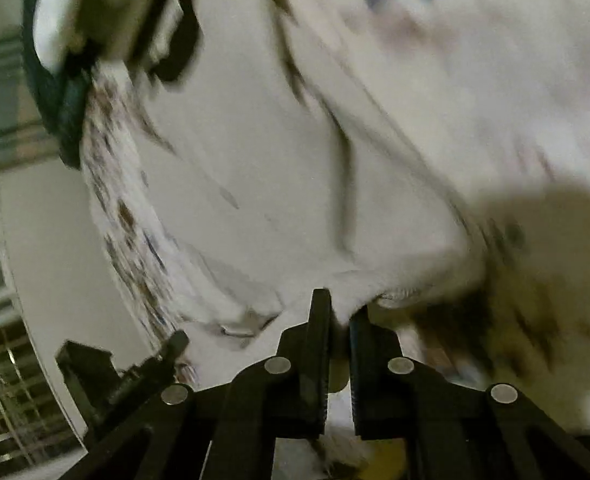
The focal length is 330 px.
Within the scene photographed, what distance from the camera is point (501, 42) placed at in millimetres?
114

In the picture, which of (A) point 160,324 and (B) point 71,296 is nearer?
(A) point 160,324

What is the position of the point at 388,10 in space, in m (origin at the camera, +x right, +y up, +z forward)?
(0.049, 0.129, 0.149)

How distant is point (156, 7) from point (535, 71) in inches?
19.08

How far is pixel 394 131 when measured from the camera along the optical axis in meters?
0.171

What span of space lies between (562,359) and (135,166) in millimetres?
696

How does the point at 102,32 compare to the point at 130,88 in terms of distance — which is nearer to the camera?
the point at 102,32

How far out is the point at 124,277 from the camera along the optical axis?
1.006 metres

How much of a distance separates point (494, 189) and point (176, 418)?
0.178 meters

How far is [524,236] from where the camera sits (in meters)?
0.155

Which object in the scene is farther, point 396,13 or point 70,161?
point 70,161

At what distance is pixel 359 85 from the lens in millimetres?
175

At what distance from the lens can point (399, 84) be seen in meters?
0.172

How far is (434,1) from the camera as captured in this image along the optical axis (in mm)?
125

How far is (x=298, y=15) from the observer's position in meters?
0.193

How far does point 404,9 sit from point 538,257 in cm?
15.9

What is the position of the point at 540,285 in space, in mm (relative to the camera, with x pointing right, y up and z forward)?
(142, -30, 155)

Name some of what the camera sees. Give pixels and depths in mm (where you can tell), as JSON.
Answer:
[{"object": "bedspread", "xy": [584, 34], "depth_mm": 81}, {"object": "garment", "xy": [286, 181]}]
